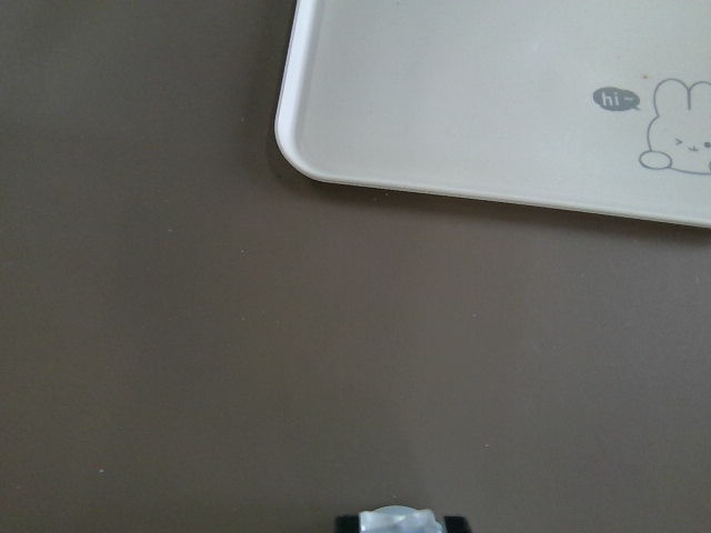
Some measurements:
How far apart are the point at (x=378, y=188) and the point at (x=280, y=183) in real space, point to point in m?
~0.059 meters
Under 0.6 meters from the camera, the point at (x=280, y=183)? Write 1 for yes and 0 for no.
1
Can you measure the point at (x=67, y=39) to the point at (x=619, y=263) in m?
~0.371 meters
Distance between the point at (x=154, y=66) and the point at (x=271, y=66) please
Give it in m.
~0.075 meters
Let me know whether the point at (x=378, y=188) is farther from the camera than 0.1 meters. Write 1 for yes and 0 for no.
1
What depth does the camera see the point at (x=67, y=39) at in m?
~0.333 meters
what depth is the point at (x=64, y=136) at
Give it in m.
~0.318 meters
